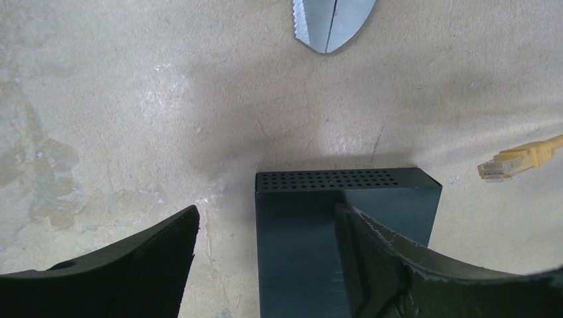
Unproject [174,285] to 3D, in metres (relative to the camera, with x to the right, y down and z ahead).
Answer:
(-0.043, 0.048, 0.109)

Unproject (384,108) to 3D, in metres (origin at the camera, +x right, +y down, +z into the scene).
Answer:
(0.055, -0.029, 0.157)

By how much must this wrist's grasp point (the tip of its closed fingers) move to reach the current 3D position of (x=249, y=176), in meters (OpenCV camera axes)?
(-0.013, -0.015, 0.019)

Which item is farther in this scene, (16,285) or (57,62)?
(57,62)

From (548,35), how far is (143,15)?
20.4cm

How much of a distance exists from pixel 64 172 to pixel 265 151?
0.113m

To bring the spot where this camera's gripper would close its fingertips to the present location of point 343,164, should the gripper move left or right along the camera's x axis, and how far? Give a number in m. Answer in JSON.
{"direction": "right", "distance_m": 0.042}

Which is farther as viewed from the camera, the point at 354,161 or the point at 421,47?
the point at 354,161

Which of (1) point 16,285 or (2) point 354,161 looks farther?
(2) point 354,161

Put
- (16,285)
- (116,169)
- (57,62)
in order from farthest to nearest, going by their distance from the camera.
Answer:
(116,169) → (57,62) → (16,285)

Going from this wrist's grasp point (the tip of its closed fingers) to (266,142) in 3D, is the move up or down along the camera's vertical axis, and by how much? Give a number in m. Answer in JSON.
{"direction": "up", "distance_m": 0.035}

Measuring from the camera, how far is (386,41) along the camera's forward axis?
0.143 meters

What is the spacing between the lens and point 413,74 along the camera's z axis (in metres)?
0.151

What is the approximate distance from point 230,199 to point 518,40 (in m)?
0.179

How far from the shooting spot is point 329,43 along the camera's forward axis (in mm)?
130

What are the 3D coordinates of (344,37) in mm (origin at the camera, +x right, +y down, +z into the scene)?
(27, -57, 129)

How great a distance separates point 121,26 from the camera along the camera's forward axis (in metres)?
0.132

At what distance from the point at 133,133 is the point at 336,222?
11.8 centimetres

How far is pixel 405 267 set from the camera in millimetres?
73

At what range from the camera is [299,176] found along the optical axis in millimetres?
160

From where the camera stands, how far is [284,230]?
0.504 ft

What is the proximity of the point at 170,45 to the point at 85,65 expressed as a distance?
0.043m

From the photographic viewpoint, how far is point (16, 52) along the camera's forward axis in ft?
0.435

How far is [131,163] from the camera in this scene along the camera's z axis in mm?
158

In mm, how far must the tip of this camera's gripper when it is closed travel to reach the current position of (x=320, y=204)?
26

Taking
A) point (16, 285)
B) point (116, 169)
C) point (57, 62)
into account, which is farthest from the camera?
point (116, 169)

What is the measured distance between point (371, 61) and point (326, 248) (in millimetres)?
104
